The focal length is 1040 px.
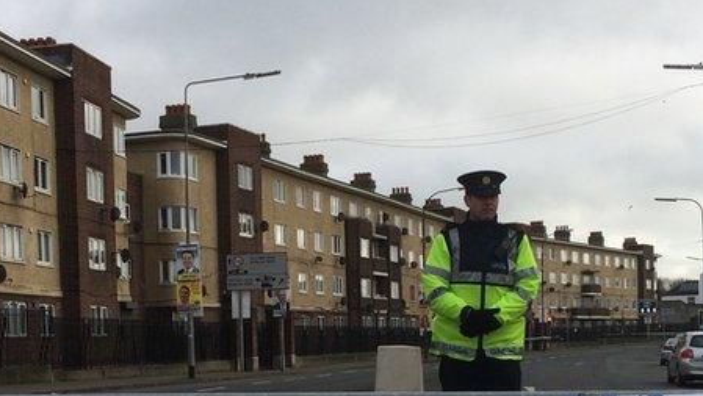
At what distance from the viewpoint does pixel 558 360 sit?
52.6m

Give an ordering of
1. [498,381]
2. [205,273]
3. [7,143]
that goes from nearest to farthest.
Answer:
[498,381], [7,143], [205,273]

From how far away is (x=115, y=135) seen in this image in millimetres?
45875

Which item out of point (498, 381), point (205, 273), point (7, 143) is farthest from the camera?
point (205, 273)

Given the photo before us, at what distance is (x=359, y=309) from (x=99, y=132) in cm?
3216

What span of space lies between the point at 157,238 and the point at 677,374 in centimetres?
3084

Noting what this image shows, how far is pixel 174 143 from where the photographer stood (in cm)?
5165

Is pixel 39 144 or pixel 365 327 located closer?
pixel 39 144

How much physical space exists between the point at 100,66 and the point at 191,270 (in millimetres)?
12202

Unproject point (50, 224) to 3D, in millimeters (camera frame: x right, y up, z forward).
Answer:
(-11694, -1034, 39819)

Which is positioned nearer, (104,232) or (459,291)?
(459,291)

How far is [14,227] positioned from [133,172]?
15118 millimetres

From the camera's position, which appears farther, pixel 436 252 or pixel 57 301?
pixel 57 301

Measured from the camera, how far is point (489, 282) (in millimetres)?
6001

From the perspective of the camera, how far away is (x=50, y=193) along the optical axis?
40.0m

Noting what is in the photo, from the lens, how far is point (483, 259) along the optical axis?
19.9 ft

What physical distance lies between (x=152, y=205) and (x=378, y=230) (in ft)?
83.2

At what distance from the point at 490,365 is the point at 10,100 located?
1369 inches

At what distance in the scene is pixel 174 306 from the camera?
52.2 meters

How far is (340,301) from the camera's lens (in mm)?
69762

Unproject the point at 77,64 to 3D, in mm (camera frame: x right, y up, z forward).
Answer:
(-10952, 5289, 41409)

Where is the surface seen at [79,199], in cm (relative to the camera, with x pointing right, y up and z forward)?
(-1072, -7, 4041)

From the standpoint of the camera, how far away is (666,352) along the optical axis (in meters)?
41.9
